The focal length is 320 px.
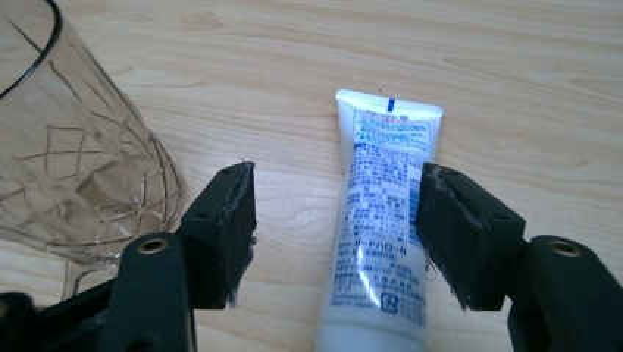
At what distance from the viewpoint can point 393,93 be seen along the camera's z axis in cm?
20.4

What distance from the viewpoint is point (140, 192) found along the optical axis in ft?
0.51

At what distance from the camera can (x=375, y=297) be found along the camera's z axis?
4.21 inches

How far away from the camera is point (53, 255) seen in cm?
16.8

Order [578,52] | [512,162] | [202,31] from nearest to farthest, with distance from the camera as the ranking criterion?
[512,162]
[578,52]
[202,31]

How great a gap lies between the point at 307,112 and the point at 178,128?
8.4cm

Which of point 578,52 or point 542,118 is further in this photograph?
point 578,52

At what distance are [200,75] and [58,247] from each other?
142 millimetres

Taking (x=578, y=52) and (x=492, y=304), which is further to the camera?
(x=578, y=52)

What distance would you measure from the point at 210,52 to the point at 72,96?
0.15 meters

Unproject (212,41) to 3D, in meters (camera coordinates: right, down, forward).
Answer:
(-0.076, -0.104, 0.247)

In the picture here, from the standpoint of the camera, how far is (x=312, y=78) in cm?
21.7

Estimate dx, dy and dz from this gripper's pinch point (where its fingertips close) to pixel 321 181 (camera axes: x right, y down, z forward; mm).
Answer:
(-3, -4, 64)

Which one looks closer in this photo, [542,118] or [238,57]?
[542,118]

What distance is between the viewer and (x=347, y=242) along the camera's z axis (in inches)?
4.83

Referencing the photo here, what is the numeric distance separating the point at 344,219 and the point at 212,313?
0.250 feet

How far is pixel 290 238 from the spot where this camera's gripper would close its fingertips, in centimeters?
5.8

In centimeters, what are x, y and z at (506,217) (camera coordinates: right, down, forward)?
(4.3, 0.9, 7.0)

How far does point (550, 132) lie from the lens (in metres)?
0.18

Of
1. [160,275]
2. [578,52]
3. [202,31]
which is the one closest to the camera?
[160,275]

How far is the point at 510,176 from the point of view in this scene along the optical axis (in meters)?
0.17

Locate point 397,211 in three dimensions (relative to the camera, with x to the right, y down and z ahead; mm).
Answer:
(34, 14, 126)

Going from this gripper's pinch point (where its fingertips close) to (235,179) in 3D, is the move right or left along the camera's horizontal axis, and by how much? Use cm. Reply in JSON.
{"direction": "left", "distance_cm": 3.0}

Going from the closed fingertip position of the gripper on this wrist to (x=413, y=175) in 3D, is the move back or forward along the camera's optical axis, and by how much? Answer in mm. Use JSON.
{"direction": "forward", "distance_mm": 27}

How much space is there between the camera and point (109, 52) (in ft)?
0.83

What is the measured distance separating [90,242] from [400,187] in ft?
0.46
